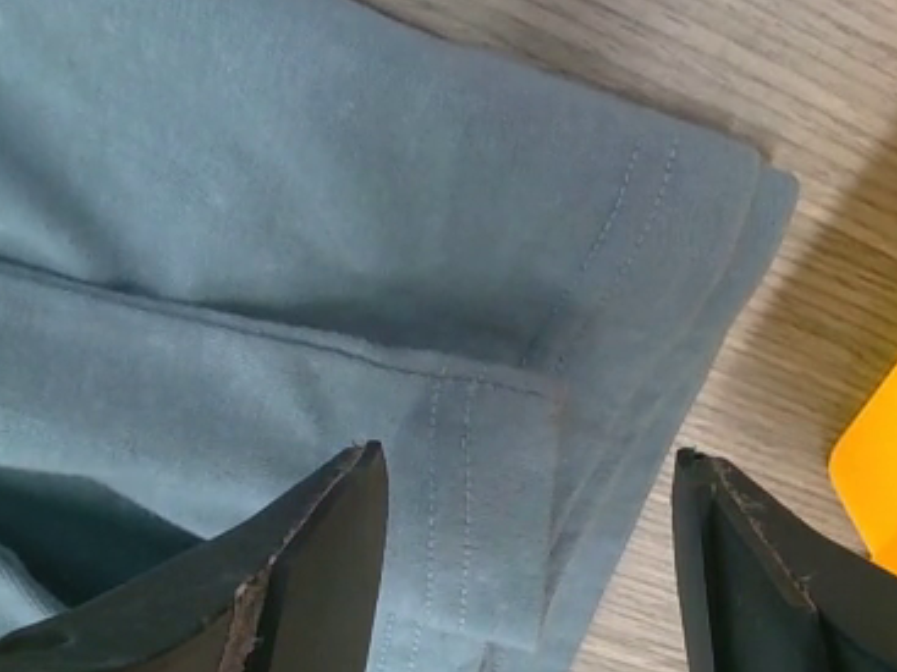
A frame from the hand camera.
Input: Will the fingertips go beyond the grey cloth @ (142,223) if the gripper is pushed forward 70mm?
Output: yes
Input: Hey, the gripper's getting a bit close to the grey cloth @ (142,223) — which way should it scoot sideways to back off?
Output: right
